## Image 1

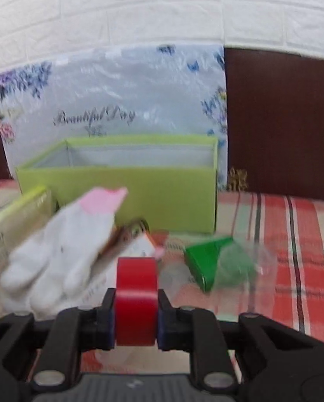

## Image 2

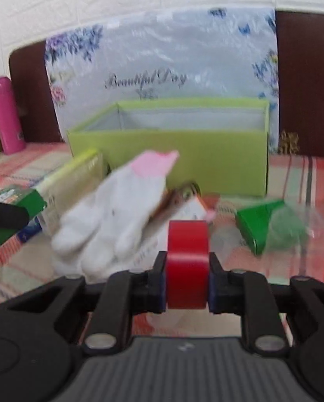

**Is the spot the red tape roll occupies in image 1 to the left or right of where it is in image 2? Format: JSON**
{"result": "left"}

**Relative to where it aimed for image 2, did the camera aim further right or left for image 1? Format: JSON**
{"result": "right"}

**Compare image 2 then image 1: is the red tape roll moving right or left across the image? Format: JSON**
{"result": "left"}

